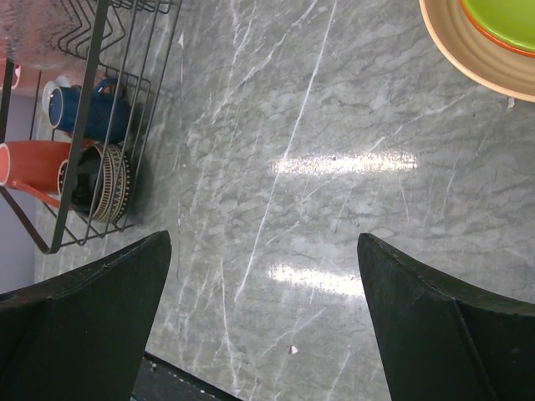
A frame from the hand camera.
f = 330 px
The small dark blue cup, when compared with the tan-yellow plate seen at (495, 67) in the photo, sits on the left.
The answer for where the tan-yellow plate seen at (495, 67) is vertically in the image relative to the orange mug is up.
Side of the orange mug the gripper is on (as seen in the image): right
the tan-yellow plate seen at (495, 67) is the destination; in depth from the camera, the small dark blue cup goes closer
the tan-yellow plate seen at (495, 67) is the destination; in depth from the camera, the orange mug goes closer
